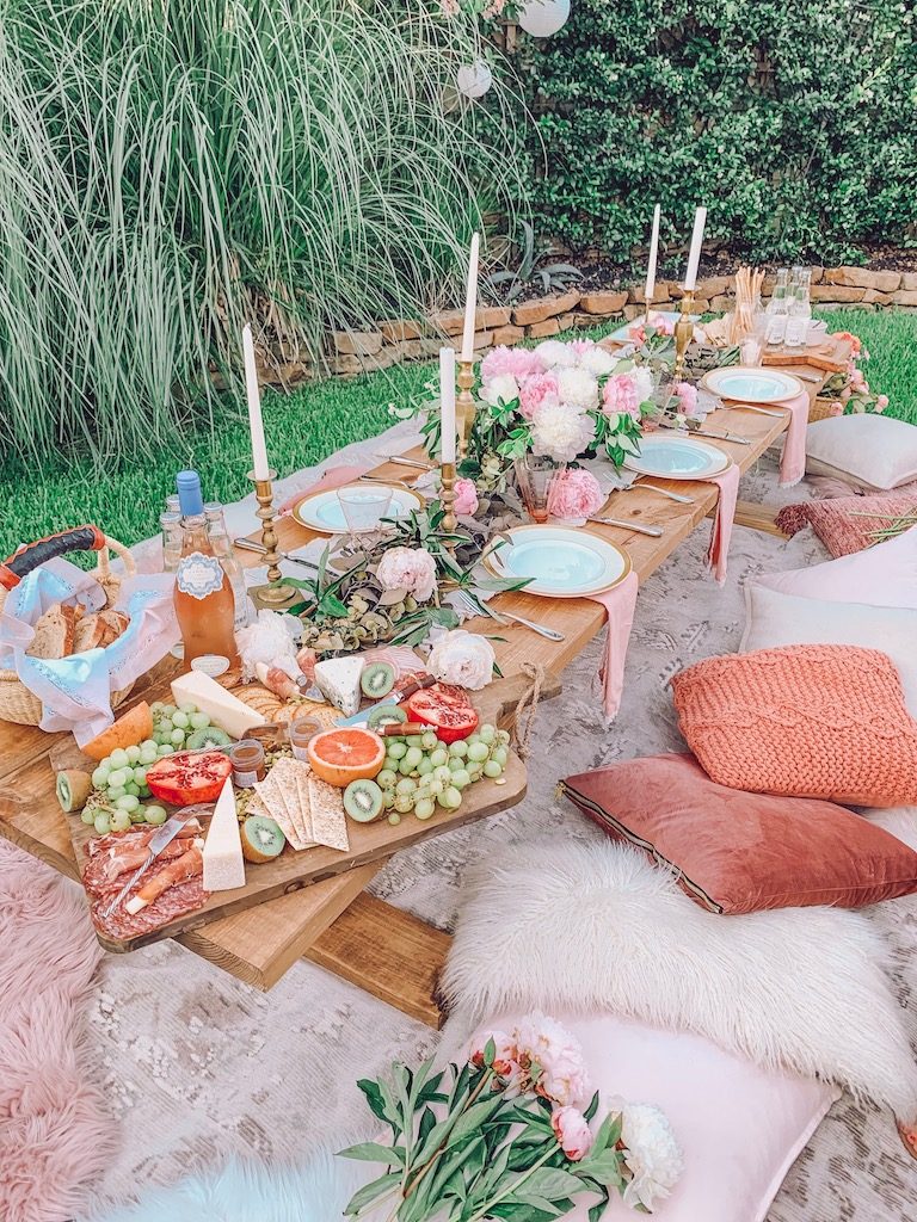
Which of the two, the gold candle holder near (270, 551) or the glass bottle near (201, 582), is further from the camera? Reply in plain English.
Answer:
The gold candle holder, it's more distant.
Which one is deeper in the image, the wooden serving tray near (319, 855) or the pink cloth napkin near (616, 640)? Reply in plain English.
Answer:
I'd go with the pink cloth napkin.
Tell me how wide the white taper candle near (254, 408) is. Reply in plain English.
Answer:
Just about 0.02 m.
I'd like to know the width of the glass bottle near (201, 582). Reply in plain English.
Answer:
Maybe 0.07 m.
Length of the white taper candle near (254, 408)? Reply in plain English.
Answer:
Approximately 0.23 m.
